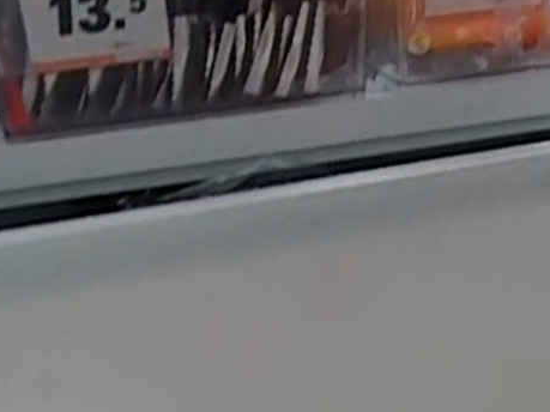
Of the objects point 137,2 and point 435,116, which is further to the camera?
point 435,116

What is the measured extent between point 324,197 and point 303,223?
0.078 feet

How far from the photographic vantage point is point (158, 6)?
506 mm

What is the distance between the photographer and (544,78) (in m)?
0.574

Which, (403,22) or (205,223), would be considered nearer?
(205,223)

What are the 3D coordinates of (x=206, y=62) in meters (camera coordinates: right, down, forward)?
(-0.042, -0.089, 0.530)

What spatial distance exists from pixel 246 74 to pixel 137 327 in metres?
0.172

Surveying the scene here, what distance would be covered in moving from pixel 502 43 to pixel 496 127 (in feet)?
0.188

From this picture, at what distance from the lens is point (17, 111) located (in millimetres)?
520

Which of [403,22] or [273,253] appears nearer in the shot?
[273,253]

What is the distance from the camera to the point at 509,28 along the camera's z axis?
563 mm

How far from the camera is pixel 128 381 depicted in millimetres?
551

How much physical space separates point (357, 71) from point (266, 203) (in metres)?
0.143

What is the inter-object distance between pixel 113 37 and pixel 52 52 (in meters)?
0.036

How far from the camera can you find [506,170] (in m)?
0.518

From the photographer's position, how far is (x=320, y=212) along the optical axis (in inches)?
19.54

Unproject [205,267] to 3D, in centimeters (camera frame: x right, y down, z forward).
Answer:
(-4.2, 3.7, 51.8)

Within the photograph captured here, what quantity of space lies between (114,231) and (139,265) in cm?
3.3

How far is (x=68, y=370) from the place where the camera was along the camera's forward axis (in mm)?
529

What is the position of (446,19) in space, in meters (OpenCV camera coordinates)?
(0.112, -0.121, 0.550)

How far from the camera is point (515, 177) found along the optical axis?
1.718 feet
